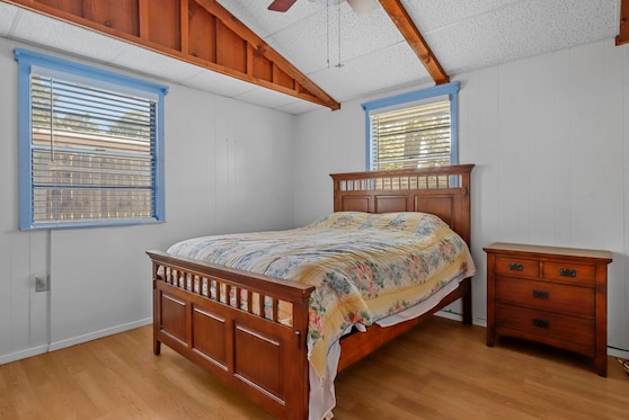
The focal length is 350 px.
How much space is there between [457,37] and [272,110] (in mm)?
2598

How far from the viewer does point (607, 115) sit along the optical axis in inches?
107

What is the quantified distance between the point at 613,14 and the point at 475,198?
1755mm

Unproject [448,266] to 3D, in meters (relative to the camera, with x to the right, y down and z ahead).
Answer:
(1.14, 0.48, 2.97)

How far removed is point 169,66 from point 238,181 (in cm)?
155

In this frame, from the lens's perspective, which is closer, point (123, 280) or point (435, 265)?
point (435, 265)

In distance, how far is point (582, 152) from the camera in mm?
2842

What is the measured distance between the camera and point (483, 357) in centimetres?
272

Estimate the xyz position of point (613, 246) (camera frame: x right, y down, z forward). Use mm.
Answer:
(2379, 284, 2725)

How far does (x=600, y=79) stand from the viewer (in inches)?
108

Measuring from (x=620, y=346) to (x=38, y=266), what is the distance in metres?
4.70

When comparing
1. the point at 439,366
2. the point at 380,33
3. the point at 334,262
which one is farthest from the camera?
the point at 380,33

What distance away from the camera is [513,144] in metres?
3.20

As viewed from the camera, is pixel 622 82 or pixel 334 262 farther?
pixel 622 82

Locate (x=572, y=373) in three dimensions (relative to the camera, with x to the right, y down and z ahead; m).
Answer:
(1.80, 1.14, 2.44)

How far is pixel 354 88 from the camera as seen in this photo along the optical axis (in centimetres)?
410

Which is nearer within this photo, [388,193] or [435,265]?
[435,265]

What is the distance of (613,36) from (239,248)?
10.9ft

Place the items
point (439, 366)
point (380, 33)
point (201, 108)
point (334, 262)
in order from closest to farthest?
point (334, 262) → point (439, 366) → point (380, 33) → point (201, 108)

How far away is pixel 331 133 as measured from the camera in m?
4.67

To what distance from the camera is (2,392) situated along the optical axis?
2.37 m

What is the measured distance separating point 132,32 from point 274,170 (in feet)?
8.03

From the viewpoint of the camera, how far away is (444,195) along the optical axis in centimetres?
360
